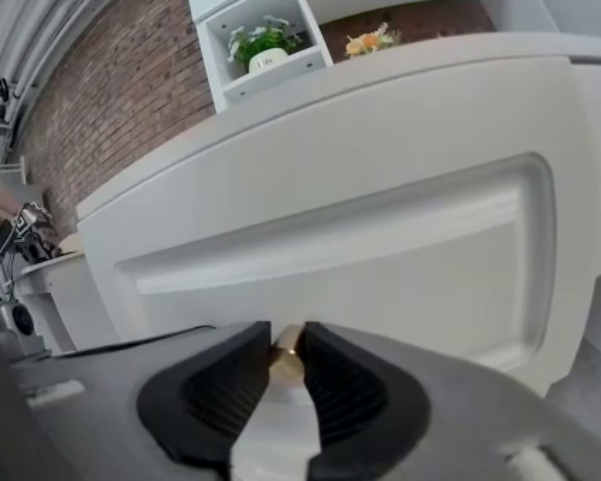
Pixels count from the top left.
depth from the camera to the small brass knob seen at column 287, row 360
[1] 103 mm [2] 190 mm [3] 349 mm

[1] 103 mm

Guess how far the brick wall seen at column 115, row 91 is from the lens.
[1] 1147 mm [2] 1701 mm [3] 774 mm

[3] 774 mm

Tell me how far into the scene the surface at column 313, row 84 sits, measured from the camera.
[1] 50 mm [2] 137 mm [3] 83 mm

[3] 83 mm

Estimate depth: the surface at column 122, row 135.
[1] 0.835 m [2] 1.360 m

[1] 0.835 m

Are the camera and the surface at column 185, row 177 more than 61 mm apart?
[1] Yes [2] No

[1] Yes

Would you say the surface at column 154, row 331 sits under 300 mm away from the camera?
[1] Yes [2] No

[1] Yes

